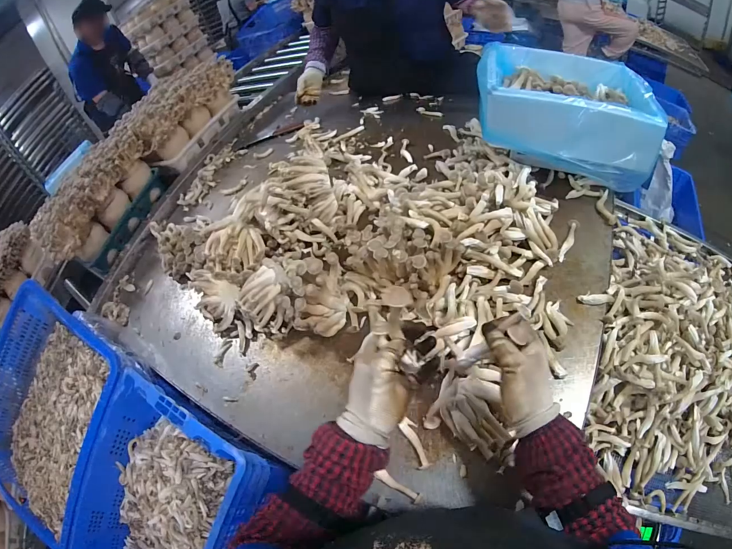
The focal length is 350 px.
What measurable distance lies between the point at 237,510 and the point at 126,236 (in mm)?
1040

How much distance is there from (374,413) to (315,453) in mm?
85

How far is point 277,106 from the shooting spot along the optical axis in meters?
1.35

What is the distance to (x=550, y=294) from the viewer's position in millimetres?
615

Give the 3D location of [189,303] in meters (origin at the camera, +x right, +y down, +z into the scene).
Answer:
(-0.464, 0.065, 0.831)

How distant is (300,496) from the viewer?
32.0cm

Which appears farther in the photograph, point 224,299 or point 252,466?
point 224,299

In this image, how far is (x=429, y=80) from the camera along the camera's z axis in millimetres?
1148

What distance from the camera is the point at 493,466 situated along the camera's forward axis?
0.47 m

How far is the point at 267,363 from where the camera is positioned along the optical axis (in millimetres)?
676

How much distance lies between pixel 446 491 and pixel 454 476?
0.03 meters

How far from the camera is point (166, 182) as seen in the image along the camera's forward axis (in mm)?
1126

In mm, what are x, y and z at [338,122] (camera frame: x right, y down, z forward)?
(-100, -525, 1123)

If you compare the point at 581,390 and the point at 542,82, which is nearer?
the point at 581,390

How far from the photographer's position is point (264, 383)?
25.74 inches

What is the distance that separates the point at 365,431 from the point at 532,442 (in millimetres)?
187

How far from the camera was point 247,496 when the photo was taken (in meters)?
0.46

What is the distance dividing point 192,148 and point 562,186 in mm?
1286

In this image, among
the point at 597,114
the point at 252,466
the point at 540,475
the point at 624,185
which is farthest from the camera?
the point at 624,185

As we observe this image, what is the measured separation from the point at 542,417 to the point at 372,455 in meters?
0.20

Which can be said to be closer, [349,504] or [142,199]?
[349,504]

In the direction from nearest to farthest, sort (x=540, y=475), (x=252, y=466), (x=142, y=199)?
(x=540, y=475) → (x=252, y=466) → (x=142, y=199)

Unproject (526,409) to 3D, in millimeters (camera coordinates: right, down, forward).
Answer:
(173, 144, 328)
